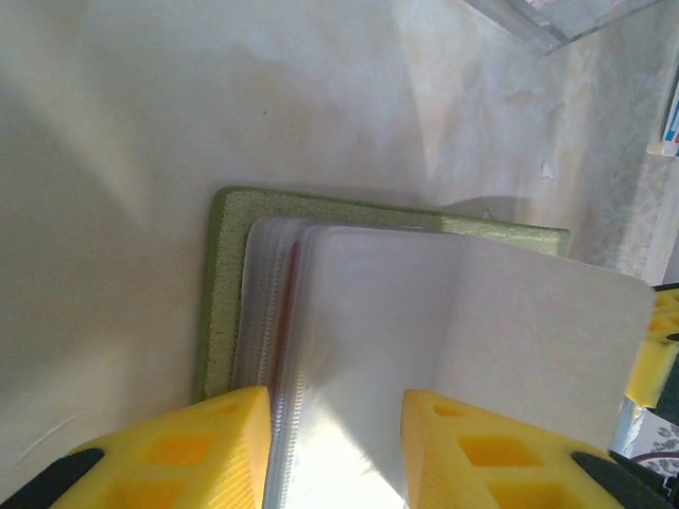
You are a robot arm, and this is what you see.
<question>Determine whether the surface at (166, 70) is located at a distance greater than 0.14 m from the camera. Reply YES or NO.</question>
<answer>NO.</answer>
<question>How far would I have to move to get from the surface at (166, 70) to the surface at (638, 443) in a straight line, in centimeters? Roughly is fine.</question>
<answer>68</answer>
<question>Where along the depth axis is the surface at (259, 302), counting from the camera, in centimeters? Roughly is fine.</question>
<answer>9</answer>
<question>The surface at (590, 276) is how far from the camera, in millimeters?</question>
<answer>117</answer>
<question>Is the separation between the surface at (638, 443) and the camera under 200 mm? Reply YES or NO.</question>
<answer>NO.</answer>
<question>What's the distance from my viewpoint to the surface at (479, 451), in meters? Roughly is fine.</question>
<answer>0.07</answer>
